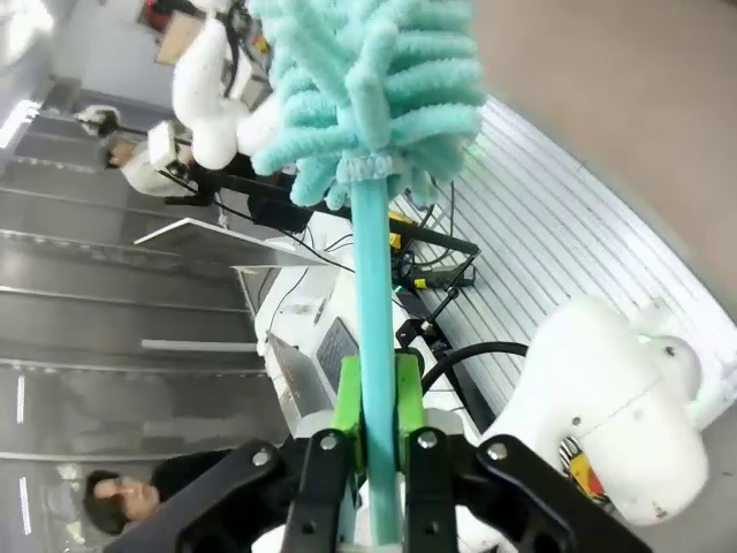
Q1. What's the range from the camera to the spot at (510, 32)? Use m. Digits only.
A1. 0.677

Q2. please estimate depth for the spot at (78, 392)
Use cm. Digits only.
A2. 219.2

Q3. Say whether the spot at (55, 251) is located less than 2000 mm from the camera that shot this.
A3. no

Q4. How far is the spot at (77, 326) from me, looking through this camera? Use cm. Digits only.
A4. 249.2

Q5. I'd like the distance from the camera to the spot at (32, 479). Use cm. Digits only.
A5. 162.1

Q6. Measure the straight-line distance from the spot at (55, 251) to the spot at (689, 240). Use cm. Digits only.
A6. 381.8

